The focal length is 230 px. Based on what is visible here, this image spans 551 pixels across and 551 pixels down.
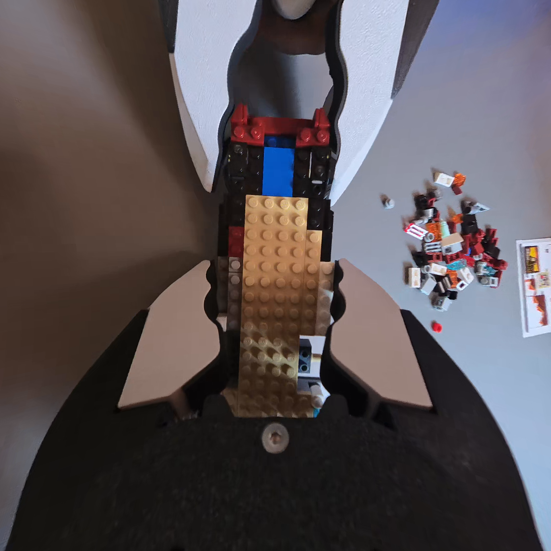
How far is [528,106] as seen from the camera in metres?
0.241

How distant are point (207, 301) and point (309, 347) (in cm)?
6.8

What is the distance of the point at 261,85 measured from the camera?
159mm

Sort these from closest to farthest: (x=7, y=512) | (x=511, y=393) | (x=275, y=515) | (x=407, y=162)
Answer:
(x=275, y=515) < (x=7, y=512) < (x=407, y=162) < (x=511, y=393)

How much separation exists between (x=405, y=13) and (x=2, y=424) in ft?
0.853

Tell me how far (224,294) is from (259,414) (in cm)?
6.8

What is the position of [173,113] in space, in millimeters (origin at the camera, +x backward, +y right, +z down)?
(-143, -63, -100)

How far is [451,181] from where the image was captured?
0.667ft

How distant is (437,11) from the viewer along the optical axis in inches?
8.12

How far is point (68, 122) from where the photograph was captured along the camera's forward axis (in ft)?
0.417

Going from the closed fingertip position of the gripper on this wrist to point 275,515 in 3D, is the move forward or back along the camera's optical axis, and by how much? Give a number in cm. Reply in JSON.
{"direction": "back", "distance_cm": 10.5}

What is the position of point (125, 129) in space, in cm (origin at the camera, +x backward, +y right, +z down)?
(-13.5, -8.8, -8.6)

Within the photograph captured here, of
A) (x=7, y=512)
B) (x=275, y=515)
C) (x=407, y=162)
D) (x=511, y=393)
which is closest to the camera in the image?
(x=275, y=515)

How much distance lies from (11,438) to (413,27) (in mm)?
264

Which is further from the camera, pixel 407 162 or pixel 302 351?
pixel 407 162

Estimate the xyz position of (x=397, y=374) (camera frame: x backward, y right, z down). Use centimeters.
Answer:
(-6.6, 3.5, 2.8)

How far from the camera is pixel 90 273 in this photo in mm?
130

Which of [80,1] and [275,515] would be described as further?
[80,1]

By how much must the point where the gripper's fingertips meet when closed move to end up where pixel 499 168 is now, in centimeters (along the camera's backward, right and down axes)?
(-8.2, 22.0, -9.7)

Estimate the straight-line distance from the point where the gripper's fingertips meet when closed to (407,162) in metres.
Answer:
0.150

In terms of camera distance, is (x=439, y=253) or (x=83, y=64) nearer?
(x=83, y=64)

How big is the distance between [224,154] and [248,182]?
0.92 inches

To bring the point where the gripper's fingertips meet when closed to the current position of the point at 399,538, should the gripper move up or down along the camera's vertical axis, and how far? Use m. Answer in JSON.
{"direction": "down", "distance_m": 0.051}

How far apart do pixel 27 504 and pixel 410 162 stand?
261mm

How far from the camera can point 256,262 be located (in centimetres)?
12.1

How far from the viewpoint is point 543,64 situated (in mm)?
249

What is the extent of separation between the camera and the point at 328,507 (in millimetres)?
40
